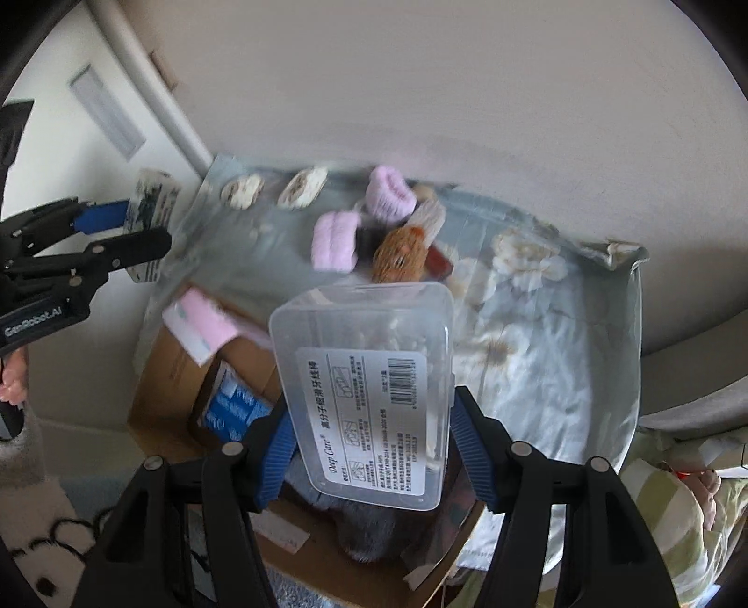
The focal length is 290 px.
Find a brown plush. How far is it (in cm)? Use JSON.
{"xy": [401, 256], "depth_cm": 28.2}
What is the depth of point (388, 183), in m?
0.32
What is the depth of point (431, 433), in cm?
9.3
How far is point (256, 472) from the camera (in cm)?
7.1
